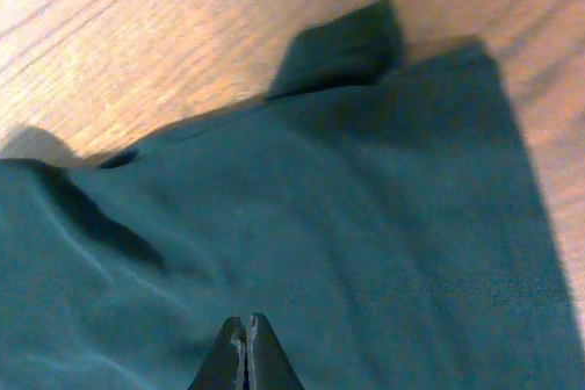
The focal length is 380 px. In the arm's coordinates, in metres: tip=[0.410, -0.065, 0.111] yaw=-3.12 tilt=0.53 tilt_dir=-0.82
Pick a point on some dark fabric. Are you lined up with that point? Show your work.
Dark fabric: at (331, 209)
Spot straight below the gripper: (326, 262)
Error right in the image ≈ 0.003 m
Error up in the image ≈ 0.029 m
Image right, in the arm's axes = (cos(yaw), sin(yaw)) = (cos(-3.12), sin(-3.12)) = (-1.000, -0.022)
Image up, in the arm's axes = (-sin(yaw), cos(yaw)) = (0.022, -1.000)
Move = error right × image right + error up × image up = 0.003 × (-1.000, -0.022) + 0.029 × (0.022, -1.000) = (-0.002, -0.029) m
Goal = tip + move = (0.410, -0.065) + (-0.002, -0.029) = (0.408, -0.094) m
Distance to move = √((-0.002)² + (-0.029)²) = 0.029 m
Lined up (within 0.02 m)? 0.029 ≥ 0.02, so no
